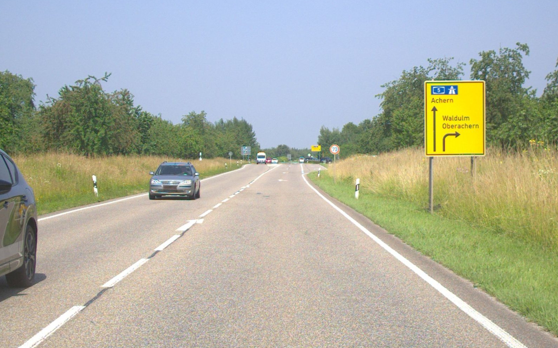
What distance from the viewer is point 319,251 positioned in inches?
792

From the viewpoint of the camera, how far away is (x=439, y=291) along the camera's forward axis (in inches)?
560

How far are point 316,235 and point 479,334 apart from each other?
1378 cm

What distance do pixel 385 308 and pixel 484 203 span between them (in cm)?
1506

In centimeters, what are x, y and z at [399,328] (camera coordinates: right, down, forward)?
(110, 140, 1102)

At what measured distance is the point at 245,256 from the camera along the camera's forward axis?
1906 centimetres

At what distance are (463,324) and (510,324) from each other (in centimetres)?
47

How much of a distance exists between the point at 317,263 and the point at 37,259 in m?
5.23

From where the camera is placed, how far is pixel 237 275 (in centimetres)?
1592

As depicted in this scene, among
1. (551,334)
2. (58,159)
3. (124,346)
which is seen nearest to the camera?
(124,346)

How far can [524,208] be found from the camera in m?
23.5

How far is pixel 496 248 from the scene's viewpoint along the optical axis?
63.1ft

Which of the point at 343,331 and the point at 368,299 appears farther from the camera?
the point at 368,299

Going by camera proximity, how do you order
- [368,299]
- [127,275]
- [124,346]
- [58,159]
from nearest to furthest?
1. [124,346]
2. [368,299]
3. [127,275]
4. [58,159]

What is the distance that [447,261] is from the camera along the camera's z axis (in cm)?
1823

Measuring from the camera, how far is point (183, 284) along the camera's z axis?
14.7m

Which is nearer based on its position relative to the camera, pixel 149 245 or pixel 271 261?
pixel 271 261

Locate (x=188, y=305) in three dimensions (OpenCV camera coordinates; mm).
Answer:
(-937, 1361, 12528)

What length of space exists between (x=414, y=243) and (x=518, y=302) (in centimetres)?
1002

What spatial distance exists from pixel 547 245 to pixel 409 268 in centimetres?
409

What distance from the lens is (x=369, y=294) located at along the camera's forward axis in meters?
13.9

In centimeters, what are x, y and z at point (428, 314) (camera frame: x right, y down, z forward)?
(149, 140, 1202)

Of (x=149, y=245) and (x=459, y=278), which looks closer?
(x=459, y=278)
